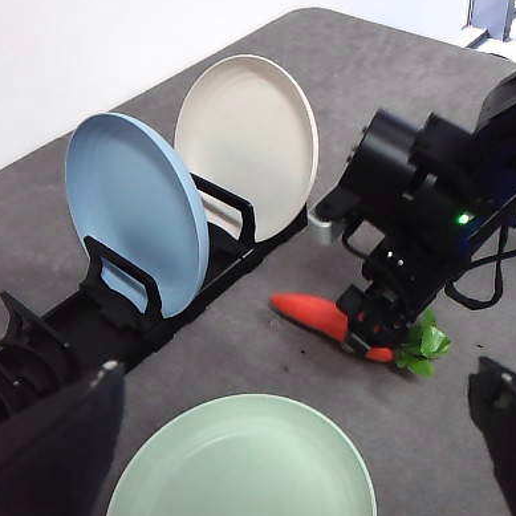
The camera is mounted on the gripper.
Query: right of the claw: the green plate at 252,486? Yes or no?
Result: no
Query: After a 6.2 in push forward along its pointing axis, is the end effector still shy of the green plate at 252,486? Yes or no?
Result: yes
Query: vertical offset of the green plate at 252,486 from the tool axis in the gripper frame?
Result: down by 10.7 in
